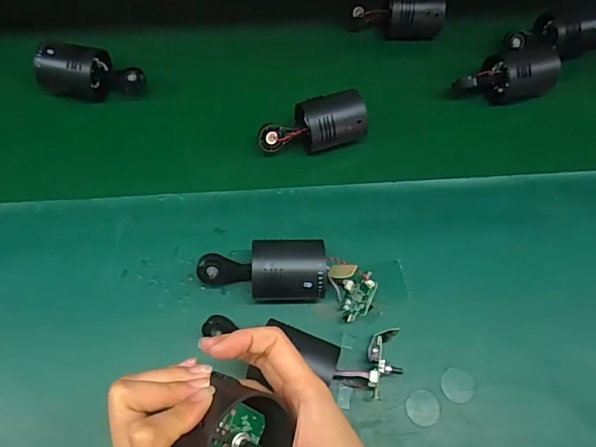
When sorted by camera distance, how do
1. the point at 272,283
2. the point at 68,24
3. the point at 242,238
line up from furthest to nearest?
the point at 68,24, the point at 242,238, the point at 272,283

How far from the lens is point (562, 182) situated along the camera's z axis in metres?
0.52

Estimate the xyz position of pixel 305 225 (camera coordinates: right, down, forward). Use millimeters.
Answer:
(7, 2, 473)

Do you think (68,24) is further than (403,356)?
Yes

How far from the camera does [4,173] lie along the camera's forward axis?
2.013ft

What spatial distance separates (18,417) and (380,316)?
1.082 feet

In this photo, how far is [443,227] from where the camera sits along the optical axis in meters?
0.48

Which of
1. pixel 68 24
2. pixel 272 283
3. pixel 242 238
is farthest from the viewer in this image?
pixel 68 24

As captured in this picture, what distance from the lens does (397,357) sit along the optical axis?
1.392 ft

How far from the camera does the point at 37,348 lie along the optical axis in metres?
0.40

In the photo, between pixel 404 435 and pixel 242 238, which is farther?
pixel 242 238

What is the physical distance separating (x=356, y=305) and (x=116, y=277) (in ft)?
0.76

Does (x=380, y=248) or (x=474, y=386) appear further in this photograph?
(x=380, y=248)

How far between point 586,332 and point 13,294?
55.0 cm

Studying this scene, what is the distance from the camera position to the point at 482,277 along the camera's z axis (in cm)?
46.5

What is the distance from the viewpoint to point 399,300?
1.466ft

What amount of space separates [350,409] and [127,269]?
0.807ft

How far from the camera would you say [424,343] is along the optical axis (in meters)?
0.43

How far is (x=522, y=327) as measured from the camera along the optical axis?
0.45 m

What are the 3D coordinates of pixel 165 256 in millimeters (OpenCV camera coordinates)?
(-132, 33, 450)

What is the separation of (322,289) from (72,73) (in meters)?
0.36

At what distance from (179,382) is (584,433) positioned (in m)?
0.37

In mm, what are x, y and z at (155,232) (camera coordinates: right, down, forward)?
(-146, 9, 460)
